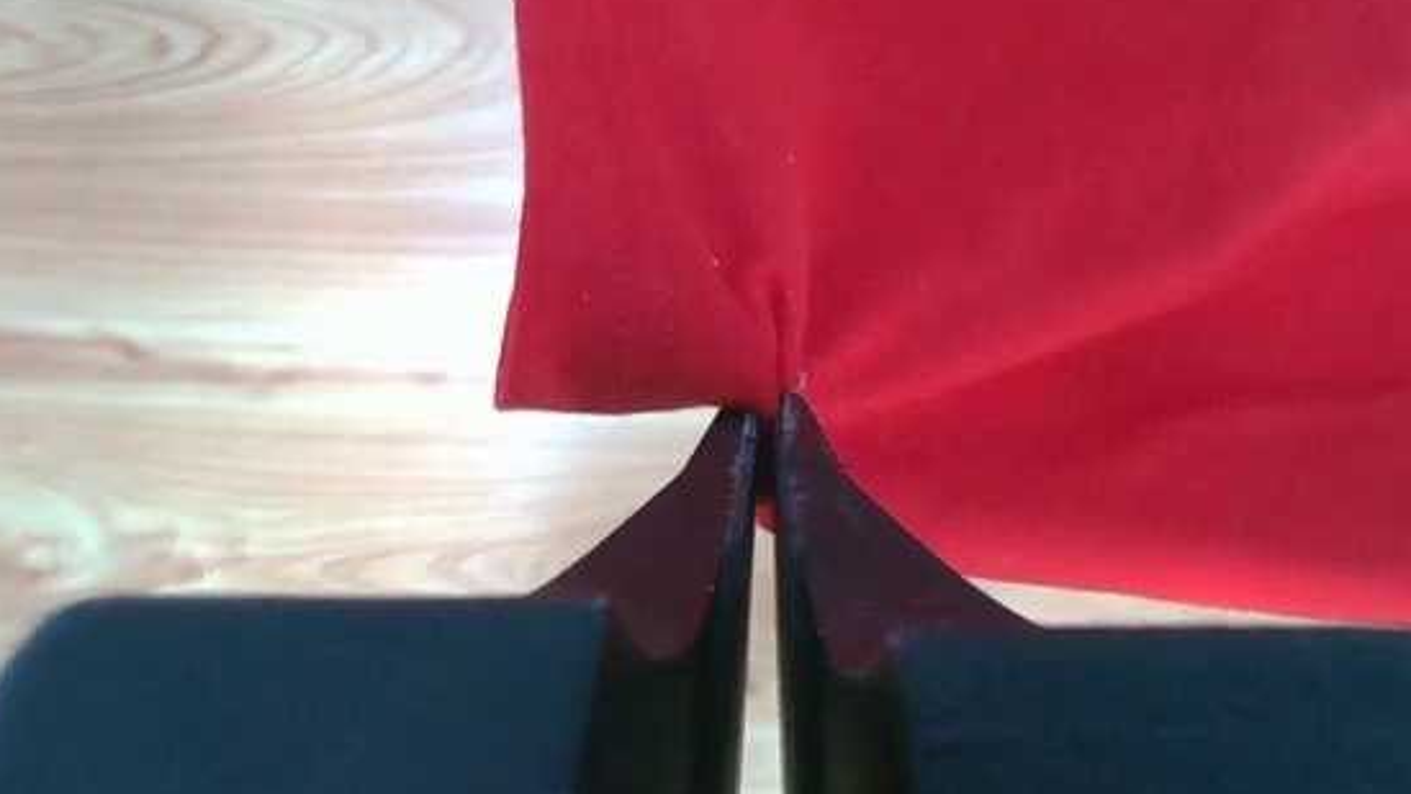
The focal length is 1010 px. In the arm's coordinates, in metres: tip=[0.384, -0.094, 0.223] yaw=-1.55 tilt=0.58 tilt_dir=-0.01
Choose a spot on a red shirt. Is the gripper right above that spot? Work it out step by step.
Red shirt: pixel (1091, 39)
Spot straight below the gripper: (758, 167)
Gap right in the picture: about 0.091 m
Gap up in the picture: about 0.048 m
Picture right, in the arm's axes = (cos(yaw), sin(yaw)) = (cos(-1.55), sin(-1.55)) = (0.021, -1.000)
Picture up, in the arm's axes = (-sin(yaw), cos(yaw)) = (1.000, 0.021)
Move = gap right * picture right + gap up * picture up = 0.091 * (0.021, -1.000) + 0.048 * (1.000, 0.021) = (0.050, -0.090) m
Goal = tip + move = (0.384, -0.094) + (0.050, -0.090) = (0.434, -0.184) m
Distance to move = sqrt(0.050^2 + (-0.090)^2) = 0.103 m
Lined up (within 0.02 m)? 0.103 >= 0.02, so no
